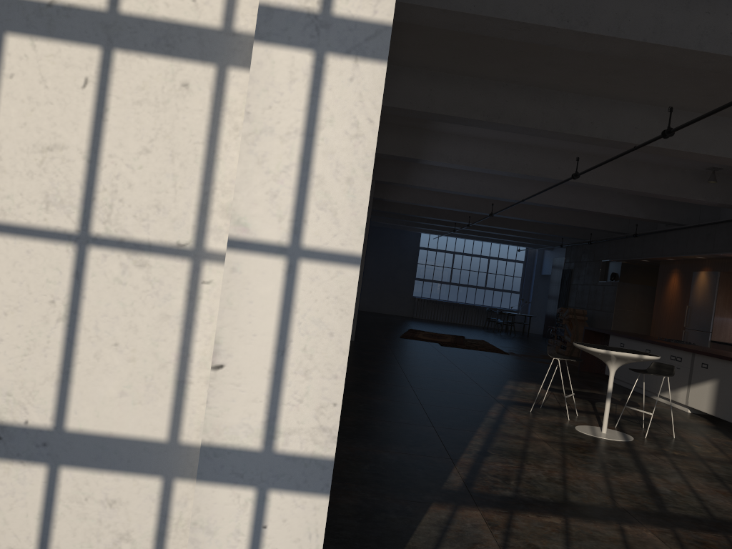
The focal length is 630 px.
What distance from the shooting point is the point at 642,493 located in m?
4.86

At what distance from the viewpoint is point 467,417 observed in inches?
273

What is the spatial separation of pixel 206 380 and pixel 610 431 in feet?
20.1

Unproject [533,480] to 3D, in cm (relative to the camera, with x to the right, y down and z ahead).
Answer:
(108, 146, 483)

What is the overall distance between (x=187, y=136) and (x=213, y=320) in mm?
592

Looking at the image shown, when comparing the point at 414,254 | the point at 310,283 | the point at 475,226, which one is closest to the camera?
the point at 310,283

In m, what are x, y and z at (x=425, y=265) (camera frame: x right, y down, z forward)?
(1.39, -0.97, 26.85)

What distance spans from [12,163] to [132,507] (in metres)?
1.15

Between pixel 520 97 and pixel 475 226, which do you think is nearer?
pixel 520 97

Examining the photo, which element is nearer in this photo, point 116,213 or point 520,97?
point 116,213

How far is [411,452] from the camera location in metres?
5.17

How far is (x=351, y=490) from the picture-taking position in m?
4.04

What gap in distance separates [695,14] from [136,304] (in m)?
4.85

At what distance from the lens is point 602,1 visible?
4.89 m

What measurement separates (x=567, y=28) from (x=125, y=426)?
171 inches

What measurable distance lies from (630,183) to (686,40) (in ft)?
20.3

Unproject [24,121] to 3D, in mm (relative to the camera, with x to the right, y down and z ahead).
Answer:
(-1152, -522, 1978)

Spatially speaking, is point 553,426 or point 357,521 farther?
point 553,426

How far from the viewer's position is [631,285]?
53.7 ft

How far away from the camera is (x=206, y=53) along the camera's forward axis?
2013 mm

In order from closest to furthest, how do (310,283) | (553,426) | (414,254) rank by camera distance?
(310,283) → (553,426) → (414,254)

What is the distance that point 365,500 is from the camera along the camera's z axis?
3909 mm

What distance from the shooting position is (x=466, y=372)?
10825 millimetres
